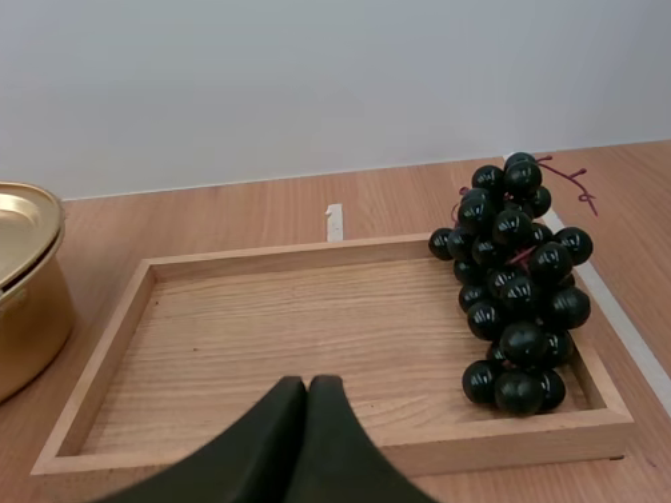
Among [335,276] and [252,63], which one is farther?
[252,63]

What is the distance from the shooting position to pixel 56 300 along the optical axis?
0.32m

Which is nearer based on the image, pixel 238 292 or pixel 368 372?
pixel 368 372

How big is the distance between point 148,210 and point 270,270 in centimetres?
17.5

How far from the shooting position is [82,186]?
493mm

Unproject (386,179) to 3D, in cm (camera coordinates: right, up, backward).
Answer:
(4.6, 6.4, -46.4)

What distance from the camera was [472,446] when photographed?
0.22 meters

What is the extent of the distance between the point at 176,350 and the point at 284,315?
0.07m

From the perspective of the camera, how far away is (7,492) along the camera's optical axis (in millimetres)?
251

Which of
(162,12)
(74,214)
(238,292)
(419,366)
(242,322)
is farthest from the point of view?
(74,214)

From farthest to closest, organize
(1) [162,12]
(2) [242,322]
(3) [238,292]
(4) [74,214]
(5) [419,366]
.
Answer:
(4) [74,214]
(1) [162,12]
(3) [238,292]
(2) [242,322]
(5) [419,366]

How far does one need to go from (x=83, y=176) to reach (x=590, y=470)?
1.528ft

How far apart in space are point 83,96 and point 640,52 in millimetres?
470

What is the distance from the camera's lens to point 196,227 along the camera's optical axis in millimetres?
433

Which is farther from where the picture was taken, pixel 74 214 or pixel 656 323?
pixel 74 214

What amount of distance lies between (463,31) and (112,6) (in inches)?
10.71

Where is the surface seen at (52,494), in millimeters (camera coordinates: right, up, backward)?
(-126, -109, -237)

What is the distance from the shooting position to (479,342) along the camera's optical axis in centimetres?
28.0

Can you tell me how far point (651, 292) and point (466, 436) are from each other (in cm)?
17.3

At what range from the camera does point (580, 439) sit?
215 millimetres

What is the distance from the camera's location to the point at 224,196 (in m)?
0.47

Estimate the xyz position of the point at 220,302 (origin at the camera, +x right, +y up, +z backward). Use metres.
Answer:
(-0.073, -0.032, -0.335)

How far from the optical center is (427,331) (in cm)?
29.2
